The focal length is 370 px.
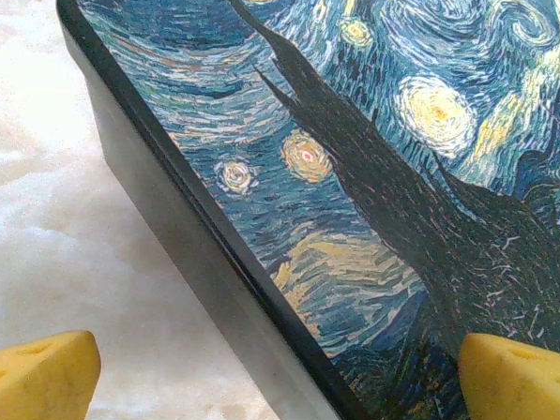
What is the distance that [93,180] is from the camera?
16.7 centimetres

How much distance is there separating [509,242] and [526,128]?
0.050m

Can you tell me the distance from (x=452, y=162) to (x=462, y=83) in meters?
0.036

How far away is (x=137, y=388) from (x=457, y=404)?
11.6cm

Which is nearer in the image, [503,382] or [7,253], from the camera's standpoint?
[503,382]

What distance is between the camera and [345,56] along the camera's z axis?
122 mm

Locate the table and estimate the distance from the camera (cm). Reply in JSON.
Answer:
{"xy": [65, 223], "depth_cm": 15.7}

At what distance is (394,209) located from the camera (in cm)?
10.6

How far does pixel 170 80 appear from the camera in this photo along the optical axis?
0.325 feet

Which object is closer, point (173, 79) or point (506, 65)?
point (173, 79)

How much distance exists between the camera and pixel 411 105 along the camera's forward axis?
0.123 metres

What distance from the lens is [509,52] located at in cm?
15.1

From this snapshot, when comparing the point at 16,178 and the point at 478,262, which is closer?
the point at 478,262

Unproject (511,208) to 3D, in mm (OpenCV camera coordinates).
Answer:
(75, 0, 120)

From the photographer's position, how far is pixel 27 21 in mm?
186

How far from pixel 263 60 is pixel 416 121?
0.174 feet

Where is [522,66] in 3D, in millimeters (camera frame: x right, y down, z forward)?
(98, -58, 150)

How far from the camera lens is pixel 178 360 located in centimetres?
15.2
